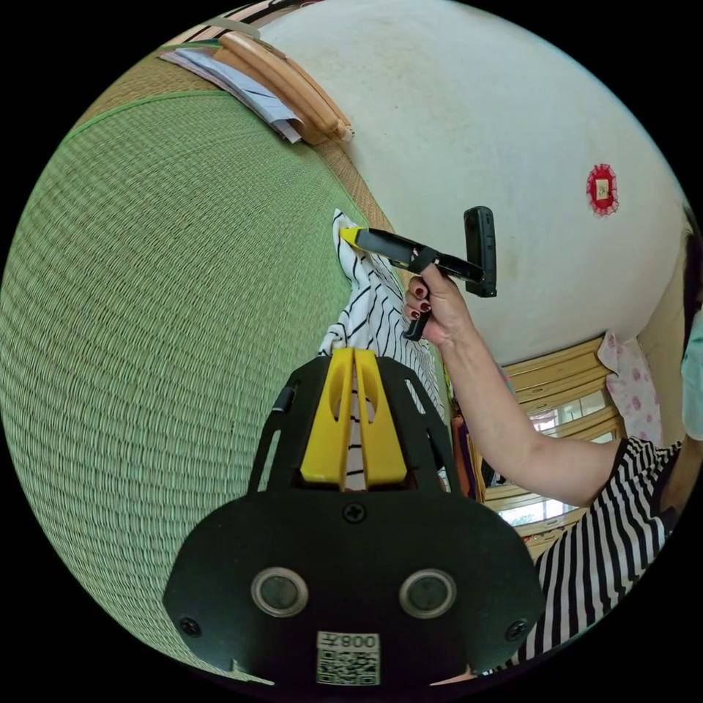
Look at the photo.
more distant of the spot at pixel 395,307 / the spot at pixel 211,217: The spot at pixel 395,307.
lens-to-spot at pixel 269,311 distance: 16.5 centimetres.
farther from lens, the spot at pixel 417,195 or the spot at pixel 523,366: The spot at pixel 523,366.
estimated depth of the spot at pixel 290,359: 17.5 centimetres.
